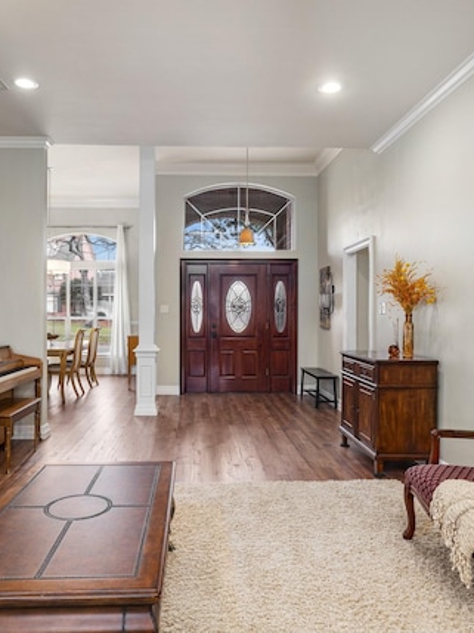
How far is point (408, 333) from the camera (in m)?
4.066
